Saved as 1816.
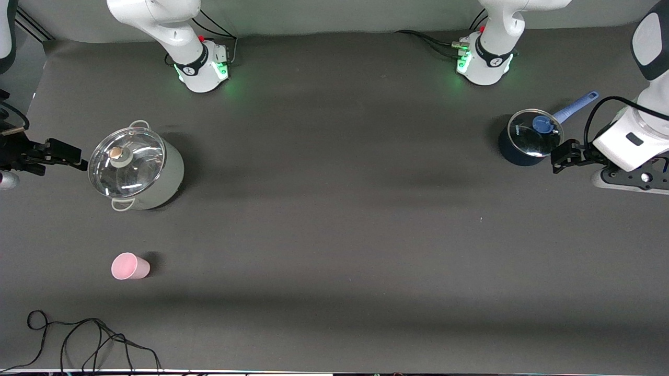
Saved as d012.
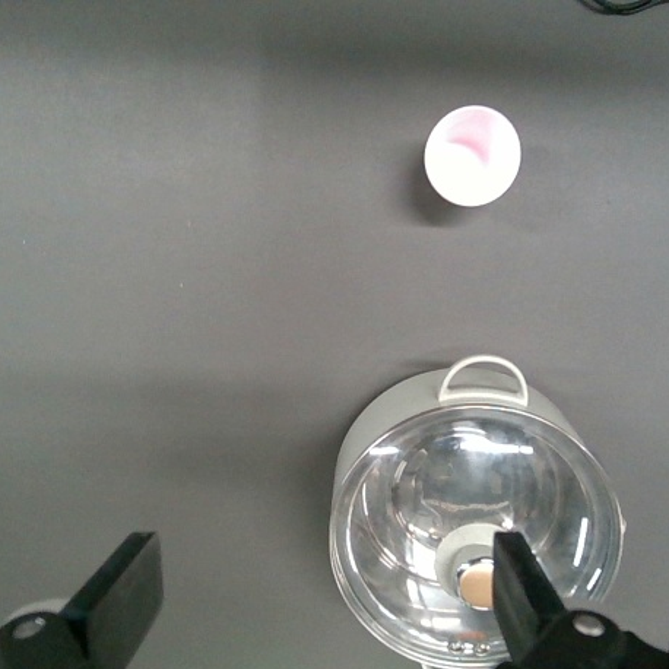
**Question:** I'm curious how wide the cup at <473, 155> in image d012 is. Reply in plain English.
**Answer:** A grasp on the cup at <473, 155> in image d012 requires a jaw opening of about 8.0 cm.

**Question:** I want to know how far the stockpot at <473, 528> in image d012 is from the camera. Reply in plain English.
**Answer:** The distance from the camera to the stockpot at <473, 528> in image d012 comes out to 42.7 cm.

